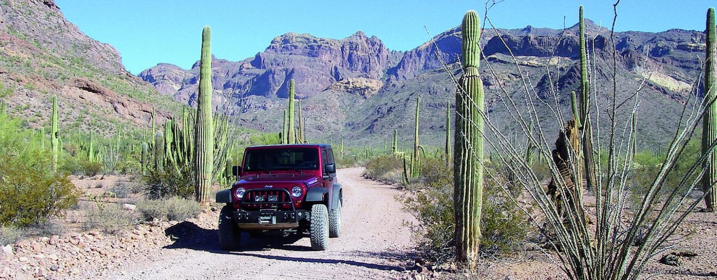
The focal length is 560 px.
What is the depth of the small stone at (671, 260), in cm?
735.2
